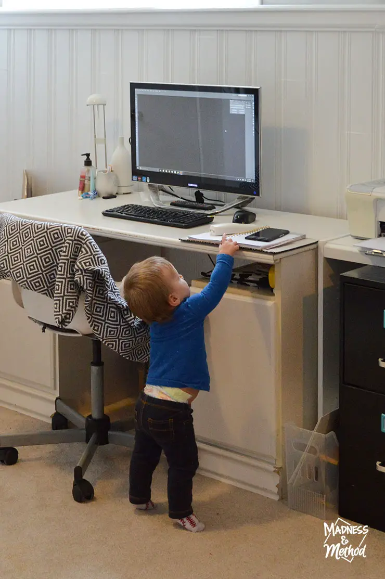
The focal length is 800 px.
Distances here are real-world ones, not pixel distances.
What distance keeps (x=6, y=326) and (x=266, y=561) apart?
4.74 ft

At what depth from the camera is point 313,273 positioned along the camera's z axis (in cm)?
246

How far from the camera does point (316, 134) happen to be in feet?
9.20

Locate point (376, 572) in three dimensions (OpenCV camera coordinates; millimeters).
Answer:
(485, 745, 2111)

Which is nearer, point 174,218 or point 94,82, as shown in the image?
point 174,218

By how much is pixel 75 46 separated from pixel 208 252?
1.49 m

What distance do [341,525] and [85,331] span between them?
0.95 m

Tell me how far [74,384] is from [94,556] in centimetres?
96

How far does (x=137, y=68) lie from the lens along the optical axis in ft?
10.7

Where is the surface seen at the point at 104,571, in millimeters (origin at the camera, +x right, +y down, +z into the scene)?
(-233, 752, 2135)

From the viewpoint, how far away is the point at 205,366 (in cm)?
231

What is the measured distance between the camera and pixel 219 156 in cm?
286

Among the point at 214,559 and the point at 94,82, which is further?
the point at 94,82

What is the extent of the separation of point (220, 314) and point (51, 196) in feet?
3.83

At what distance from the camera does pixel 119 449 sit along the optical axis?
9.45 ft

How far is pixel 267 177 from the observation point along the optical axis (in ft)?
9.76

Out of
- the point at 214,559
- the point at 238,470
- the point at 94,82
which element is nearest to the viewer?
the point at 214,559

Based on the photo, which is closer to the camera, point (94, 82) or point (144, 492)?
point (144, 492)

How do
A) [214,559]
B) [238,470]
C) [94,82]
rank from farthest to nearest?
[94,82]
[238,470]
[214,559]

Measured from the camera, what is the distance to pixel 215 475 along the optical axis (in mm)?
2662

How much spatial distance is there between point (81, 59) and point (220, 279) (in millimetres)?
1631

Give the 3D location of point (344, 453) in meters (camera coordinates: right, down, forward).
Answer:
(0.44, 0.47, 2.32)

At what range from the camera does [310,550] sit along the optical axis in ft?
7.29
